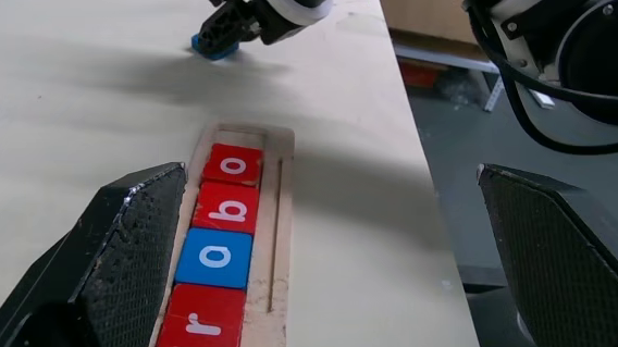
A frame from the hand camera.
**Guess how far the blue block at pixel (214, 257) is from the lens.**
20.7 cm from the camera.

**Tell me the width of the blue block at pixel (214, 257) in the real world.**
Probably around 3.3 cm.

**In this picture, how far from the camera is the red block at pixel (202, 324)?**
It's roughly 18.1 cm from the lens.

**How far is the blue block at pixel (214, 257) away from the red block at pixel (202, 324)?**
Estimated: 3.4 cm.

